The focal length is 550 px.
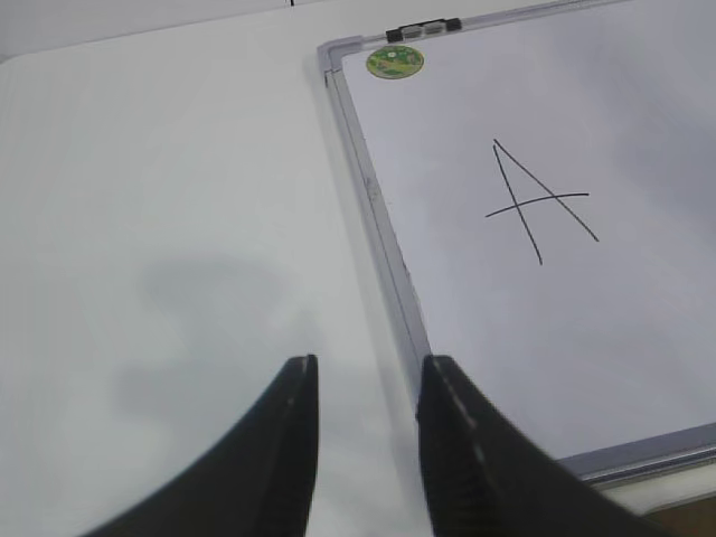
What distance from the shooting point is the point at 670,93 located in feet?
1.76

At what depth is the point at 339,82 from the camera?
23.18 inches

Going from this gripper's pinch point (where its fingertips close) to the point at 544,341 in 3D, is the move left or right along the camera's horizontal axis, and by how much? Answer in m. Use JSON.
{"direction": "right", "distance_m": 0.126}

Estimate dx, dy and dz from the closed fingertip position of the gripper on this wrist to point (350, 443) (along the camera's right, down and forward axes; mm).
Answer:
(-7, 88, 231)

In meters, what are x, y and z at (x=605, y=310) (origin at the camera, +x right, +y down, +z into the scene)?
(0.177, 0.043, 0.395)

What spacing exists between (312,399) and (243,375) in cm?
29.8

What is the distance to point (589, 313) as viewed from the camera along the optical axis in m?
0.40

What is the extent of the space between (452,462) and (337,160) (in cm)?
44.7

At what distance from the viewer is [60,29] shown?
667mm

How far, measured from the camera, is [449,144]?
1.693ft

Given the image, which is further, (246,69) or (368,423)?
(246,69)

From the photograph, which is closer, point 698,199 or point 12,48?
point 698,199

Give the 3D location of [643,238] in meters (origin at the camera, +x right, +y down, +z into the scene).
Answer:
(0.222, -0.009, 0.432)

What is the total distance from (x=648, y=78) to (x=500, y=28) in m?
0.17

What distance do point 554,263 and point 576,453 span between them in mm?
145

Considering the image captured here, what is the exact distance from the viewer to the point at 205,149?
0.54 meters

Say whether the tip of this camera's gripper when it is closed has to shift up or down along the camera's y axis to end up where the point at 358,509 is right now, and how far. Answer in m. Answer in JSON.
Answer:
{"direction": "down", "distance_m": 0.118}

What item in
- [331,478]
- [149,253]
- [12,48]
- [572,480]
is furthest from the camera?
[12,48]

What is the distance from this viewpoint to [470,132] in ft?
1.72

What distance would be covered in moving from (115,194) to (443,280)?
31.2cm

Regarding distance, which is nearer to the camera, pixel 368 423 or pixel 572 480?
pixel 572 480

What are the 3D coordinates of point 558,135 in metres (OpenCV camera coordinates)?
(0.186, -0.106, 0.512)

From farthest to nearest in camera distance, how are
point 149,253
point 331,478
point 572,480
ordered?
point 149,253
point 331,478
point 572,480

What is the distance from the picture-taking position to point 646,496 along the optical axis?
0.32m

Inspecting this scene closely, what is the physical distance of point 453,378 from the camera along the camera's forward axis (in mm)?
104

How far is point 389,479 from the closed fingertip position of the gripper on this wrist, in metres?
0.24

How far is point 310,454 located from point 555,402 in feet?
0.95
